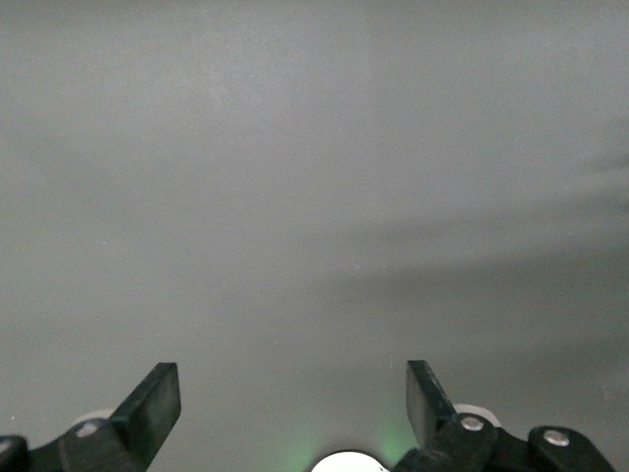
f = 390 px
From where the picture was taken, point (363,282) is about 609 mm away.
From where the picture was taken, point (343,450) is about 687 mm away.
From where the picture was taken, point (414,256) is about 597 mm away.
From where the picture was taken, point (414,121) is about 548 mm away.
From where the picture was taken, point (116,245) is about 600 mm away.
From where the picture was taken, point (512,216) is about 579 mm away.
